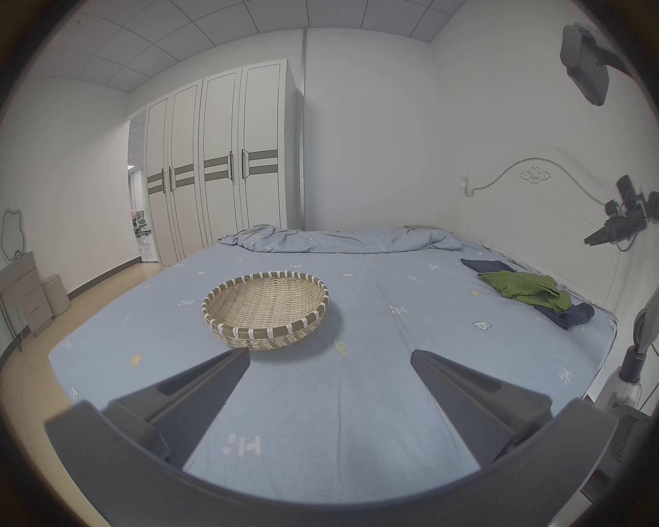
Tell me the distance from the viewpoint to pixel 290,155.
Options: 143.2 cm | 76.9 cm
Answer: 143.2 cm
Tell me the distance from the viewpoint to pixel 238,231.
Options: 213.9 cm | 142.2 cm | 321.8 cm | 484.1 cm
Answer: 142.2 cm
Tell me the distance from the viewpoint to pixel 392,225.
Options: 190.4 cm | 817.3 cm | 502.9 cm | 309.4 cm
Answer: 190.4 cm
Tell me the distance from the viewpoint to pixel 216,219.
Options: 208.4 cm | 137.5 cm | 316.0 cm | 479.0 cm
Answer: 137.5 cm
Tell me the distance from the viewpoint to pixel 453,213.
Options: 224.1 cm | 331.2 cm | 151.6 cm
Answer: 151.6 cm
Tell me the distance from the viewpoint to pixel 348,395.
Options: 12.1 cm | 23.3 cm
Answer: 23.3 cm
